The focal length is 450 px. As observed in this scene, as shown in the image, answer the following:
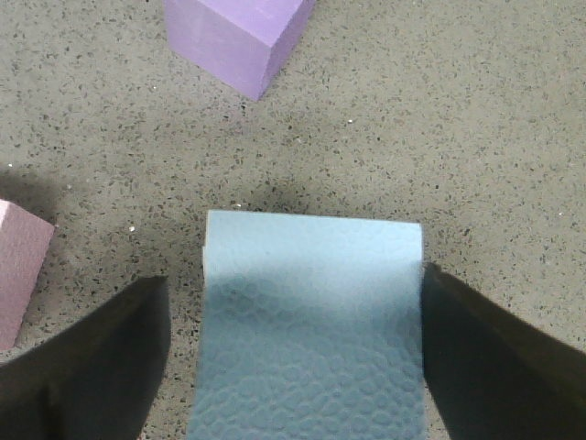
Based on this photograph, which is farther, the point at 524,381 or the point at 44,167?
the point at 44,167

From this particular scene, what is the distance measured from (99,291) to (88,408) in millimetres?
162

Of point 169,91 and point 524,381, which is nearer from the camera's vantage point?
point 524,381

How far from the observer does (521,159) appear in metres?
0.290

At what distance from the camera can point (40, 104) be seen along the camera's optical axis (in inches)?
9.29

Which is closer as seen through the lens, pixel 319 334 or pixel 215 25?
pixel 319 334

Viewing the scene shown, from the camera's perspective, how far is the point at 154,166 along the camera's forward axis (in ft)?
0.790

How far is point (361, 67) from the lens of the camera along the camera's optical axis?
0.281 m

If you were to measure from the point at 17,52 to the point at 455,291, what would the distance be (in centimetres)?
24.9

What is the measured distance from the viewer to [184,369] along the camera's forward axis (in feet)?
0.726

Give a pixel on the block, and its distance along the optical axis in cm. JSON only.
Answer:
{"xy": [311, 312], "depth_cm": 11.2}

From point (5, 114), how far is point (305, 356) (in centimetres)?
21.0

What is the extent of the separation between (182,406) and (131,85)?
169 mm

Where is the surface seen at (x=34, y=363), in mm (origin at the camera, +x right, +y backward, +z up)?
(-40, -70, -25)

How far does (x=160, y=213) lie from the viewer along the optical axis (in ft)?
0.774

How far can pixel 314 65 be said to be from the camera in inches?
10.80

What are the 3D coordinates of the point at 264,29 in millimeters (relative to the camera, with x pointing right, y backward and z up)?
(-13, -205, 77)

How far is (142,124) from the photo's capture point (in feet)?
0.802
